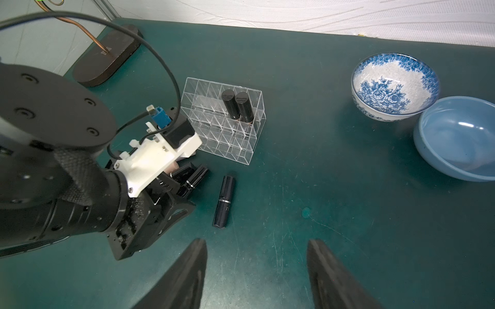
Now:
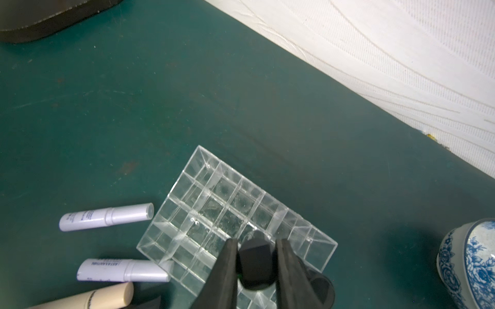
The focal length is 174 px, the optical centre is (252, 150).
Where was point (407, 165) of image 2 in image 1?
[337, 58]
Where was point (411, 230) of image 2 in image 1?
[343, 94]
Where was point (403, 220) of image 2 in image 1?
[335, 90]
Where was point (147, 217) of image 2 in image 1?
hidden
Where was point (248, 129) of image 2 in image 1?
[223, 77]
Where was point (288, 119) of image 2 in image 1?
[248, 63]
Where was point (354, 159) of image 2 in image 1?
[296, 68]
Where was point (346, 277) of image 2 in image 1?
[297, 130]
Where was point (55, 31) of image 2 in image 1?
[114, 71]
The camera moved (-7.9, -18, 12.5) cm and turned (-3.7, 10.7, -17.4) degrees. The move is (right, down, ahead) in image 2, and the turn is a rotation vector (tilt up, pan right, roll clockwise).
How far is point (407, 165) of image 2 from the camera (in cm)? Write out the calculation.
Match in image 1: (337, 58)
Lens distortion: small, but non-square pixels can throw off triangulation
Depth by eye ≈ 27.0 cm
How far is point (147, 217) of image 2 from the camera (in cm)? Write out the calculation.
Match in image 1: hidden, so can't triangulate
Depth by eye ≈ 18.9 cm
